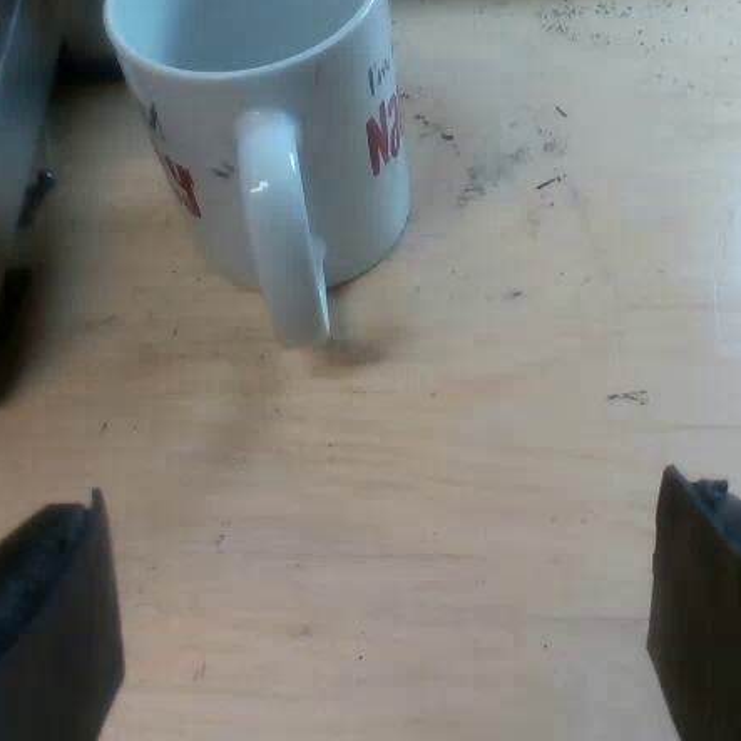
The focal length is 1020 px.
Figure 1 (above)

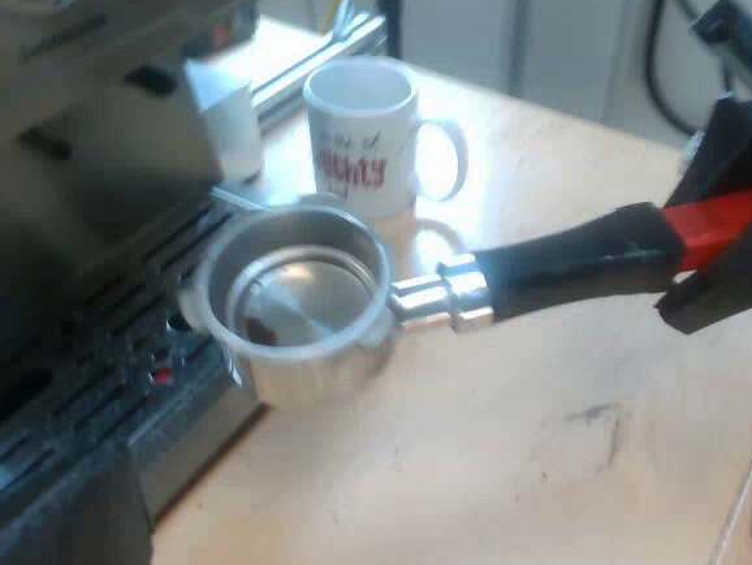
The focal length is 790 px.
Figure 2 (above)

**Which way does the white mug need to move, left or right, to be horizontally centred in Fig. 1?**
Right.

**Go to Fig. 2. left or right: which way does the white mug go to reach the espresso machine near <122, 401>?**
Left.

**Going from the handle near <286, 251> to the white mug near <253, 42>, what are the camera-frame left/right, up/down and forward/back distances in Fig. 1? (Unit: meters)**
0.017 meters to the left; 0.076 meters up; 0.067 meters forward.

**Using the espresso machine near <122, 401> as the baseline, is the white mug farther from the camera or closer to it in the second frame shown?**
Farther.

